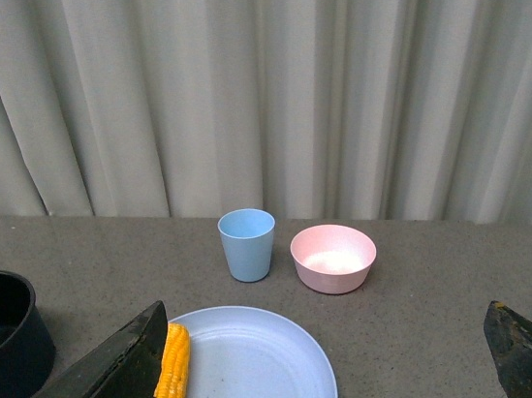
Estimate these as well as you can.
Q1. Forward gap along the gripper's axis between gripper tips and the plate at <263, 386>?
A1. 18.2 centimetres

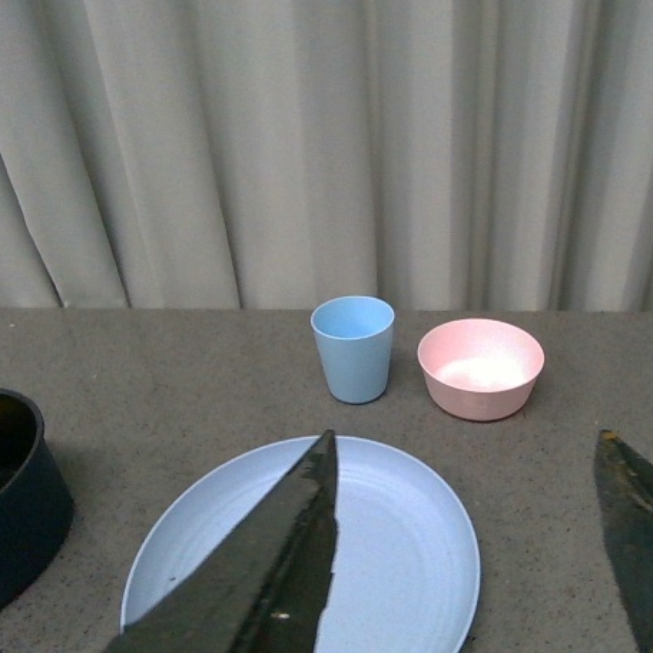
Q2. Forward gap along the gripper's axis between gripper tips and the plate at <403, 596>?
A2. 15.3 centimetres

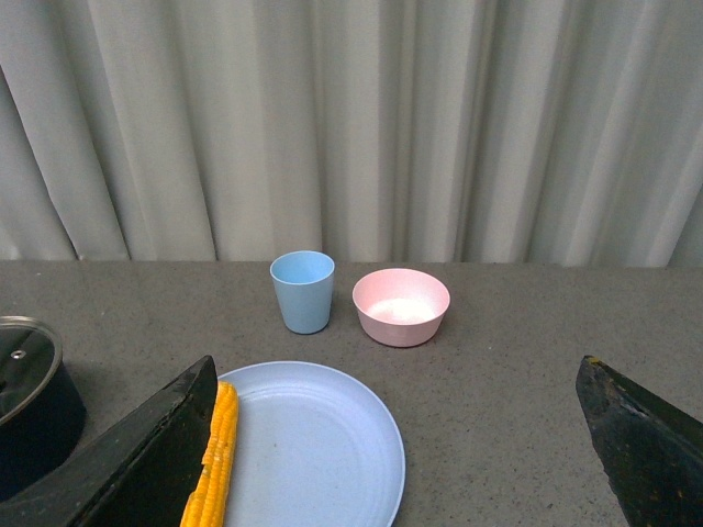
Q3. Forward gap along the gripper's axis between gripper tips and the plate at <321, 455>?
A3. 18.0 centimetres

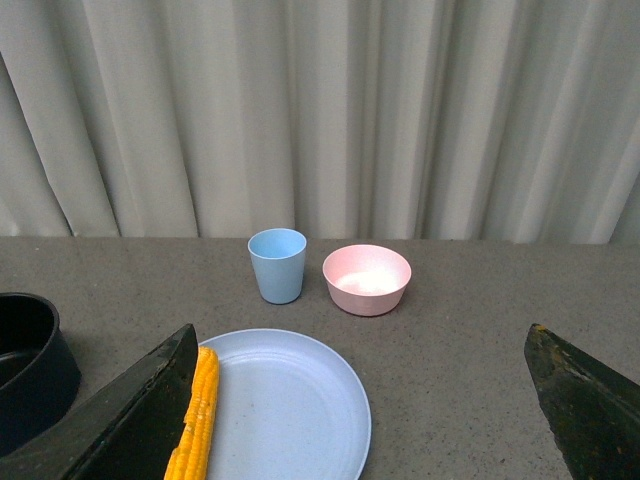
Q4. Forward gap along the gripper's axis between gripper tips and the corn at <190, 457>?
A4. 11.3 centimetres

